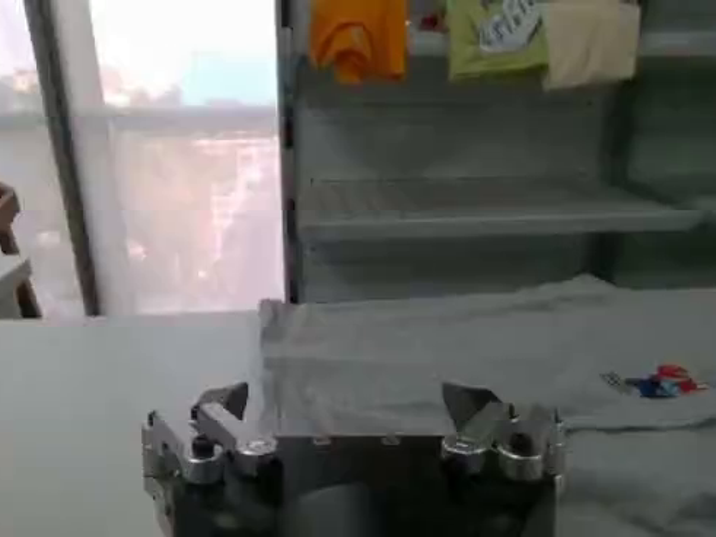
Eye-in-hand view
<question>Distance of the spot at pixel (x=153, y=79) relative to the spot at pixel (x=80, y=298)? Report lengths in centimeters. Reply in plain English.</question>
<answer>Straight line: 80 cm.</answer>
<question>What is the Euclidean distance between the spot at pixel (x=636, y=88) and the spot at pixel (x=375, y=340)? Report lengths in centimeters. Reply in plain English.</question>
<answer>Estimated: 129 cm.</answer>
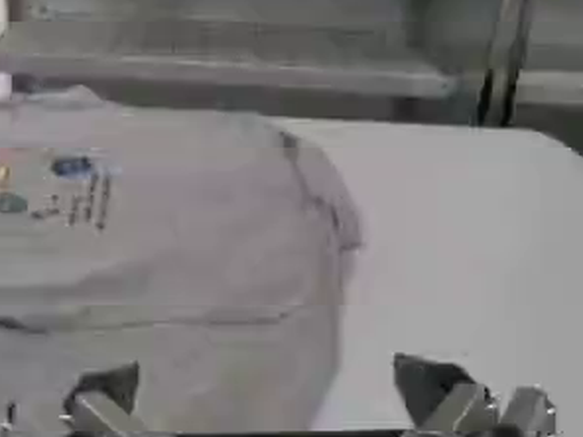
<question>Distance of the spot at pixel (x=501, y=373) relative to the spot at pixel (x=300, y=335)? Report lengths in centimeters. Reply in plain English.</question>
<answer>Straight line: 10 cm.</answer>
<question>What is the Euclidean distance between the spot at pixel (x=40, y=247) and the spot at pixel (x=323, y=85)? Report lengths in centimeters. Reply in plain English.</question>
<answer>Estimated: 90 cm.</answer>
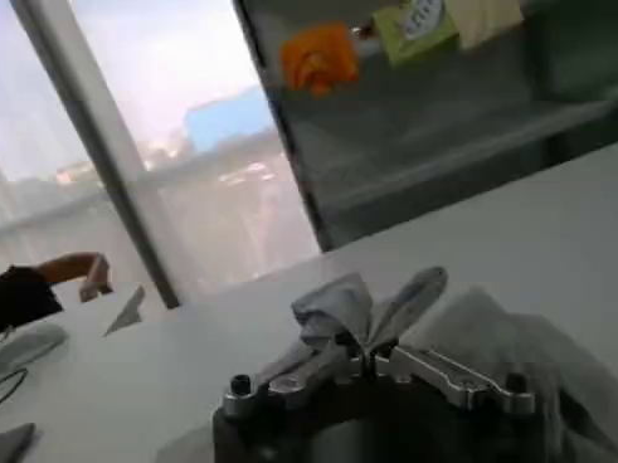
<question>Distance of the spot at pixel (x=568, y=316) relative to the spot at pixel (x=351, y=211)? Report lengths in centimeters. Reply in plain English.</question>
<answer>Straight line: 122 cm.</answer>
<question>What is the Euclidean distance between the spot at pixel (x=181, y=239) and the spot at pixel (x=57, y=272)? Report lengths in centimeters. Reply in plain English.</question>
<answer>Estimated: 46 cm.</answer>
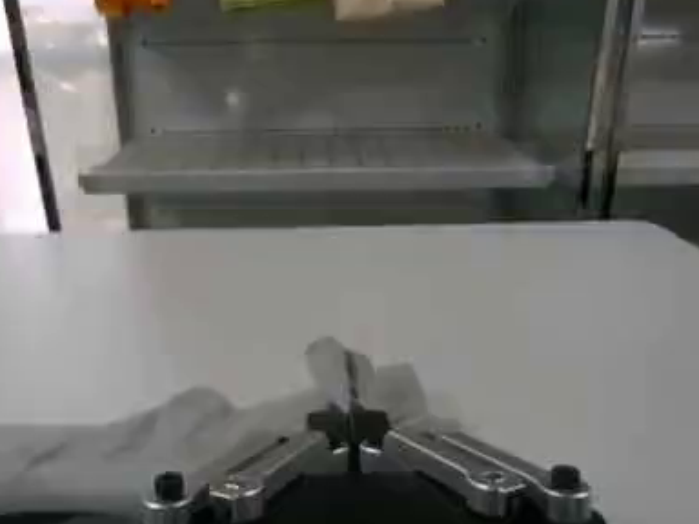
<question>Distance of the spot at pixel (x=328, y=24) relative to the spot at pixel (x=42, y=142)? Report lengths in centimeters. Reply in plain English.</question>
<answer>Straight line: 71 cm.</answer>
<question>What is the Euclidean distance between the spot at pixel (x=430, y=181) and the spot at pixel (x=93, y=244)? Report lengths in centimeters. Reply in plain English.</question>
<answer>Estimated: 72 cm.</answer>
